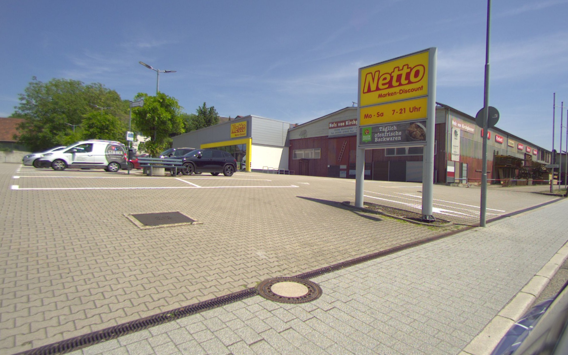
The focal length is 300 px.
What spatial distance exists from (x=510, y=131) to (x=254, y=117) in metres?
35.0

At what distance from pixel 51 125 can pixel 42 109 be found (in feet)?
14.0

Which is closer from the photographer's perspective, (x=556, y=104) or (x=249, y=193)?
(x=249, y=193)

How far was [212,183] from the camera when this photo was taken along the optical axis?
12.1 m

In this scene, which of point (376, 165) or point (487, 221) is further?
point (376, 165)

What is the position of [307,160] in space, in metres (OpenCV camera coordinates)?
(3.02, -2.11, 39.29)

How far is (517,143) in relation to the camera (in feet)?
138

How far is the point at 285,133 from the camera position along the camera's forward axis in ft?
136

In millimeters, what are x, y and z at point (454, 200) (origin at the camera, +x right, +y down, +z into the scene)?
(7583, 987, 13498)

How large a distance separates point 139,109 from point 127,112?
820 mm

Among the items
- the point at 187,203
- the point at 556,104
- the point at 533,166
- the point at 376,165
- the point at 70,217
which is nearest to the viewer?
the point at 70,217

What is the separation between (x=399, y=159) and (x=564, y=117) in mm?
12780

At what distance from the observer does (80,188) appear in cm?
839

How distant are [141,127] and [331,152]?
2510 centimetres

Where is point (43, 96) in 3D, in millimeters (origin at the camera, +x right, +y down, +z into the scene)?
(-41495, -13370, 51652)

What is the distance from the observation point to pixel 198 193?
9.69 metres

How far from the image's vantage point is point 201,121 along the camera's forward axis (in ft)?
237

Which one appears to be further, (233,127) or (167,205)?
(233,127)

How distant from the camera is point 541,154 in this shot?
53358mm

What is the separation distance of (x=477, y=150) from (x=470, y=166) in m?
2.48

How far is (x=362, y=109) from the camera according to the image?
10.2 metres

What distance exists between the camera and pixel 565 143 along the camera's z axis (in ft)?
79.9

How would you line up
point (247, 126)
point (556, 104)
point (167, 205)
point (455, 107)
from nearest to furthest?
point (167, 205) < point (556, 104) < point (455, 107) < point (247, 126)
